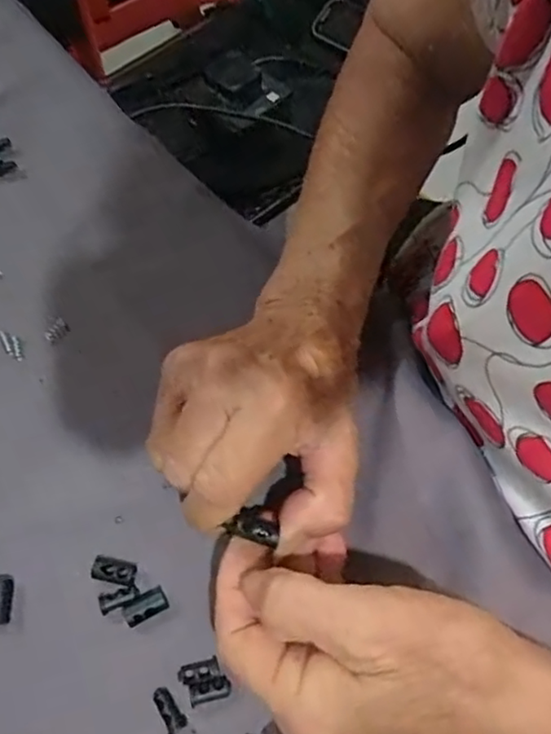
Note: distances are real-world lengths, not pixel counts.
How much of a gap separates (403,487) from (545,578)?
0.222 ft

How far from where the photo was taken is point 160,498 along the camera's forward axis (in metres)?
0.29

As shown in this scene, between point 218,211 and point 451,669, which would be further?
point 218,211

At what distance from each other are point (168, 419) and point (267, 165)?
374mm

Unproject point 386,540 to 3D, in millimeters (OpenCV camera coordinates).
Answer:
(49, 76, 278)

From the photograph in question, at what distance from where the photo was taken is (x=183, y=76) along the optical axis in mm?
589

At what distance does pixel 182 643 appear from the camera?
263mm

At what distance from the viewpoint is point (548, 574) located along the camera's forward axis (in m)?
0.26

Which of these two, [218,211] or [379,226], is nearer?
[379,226]

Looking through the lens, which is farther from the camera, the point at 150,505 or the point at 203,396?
the point at 150,505

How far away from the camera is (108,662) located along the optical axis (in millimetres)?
260

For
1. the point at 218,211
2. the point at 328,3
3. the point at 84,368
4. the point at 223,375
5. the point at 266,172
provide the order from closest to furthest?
1. the point at 223,375
2. the point at 84,368
3. the point at 218,211
4. the point at 266,172
5. the point at 328,3

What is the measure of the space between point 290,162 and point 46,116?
0.796 feet

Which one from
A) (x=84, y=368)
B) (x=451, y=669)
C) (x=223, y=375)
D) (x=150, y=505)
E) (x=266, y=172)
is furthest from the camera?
(x=266, y=172)

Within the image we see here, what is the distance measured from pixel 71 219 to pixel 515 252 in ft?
0.80

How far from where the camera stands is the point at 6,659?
0.847 feet

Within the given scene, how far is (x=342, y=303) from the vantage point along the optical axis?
0.29m

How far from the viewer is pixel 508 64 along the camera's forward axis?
9.45 inches

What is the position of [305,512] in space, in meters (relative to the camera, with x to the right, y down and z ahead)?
(0.011, 0.057, 0.246)

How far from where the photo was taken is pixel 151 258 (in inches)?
13.86

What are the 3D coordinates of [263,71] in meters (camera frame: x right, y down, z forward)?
(-0.011, -0.269, 0.585)

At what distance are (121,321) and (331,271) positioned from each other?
0.382ft

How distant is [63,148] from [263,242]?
13.8cm
